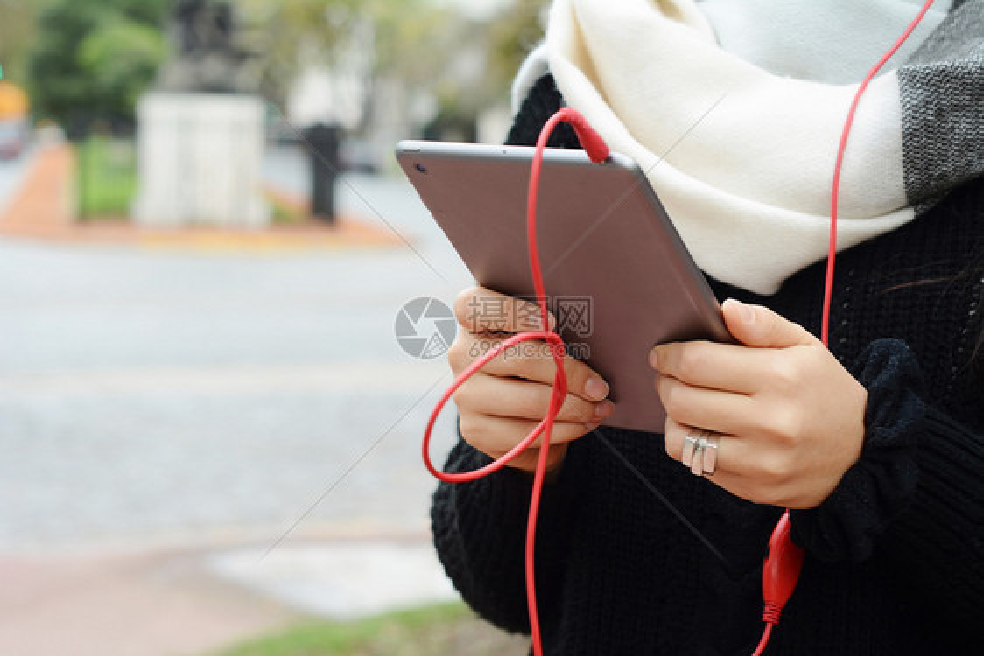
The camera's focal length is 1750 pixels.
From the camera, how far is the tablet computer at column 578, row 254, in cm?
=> The tablet computer at column 578, row 254 is at a depth of 75.9 cm.
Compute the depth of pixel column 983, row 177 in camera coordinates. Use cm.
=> The camera is separated from pixel column 983, row 177 by 85.7 cm.
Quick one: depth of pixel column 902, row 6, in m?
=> In this image, the depth of pixel column 902, row 6 is roughly 0.925 m.
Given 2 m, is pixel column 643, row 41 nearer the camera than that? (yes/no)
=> yes
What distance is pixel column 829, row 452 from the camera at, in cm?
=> The z-distance from the camera to pixel column 829, row 452 is 75.2 cm.
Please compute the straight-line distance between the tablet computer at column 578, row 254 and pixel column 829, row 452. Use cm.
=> Measured point to point, the tablet computer at column 578, row 254 and pixel column 829, row 452 are 13.8 cm apart.
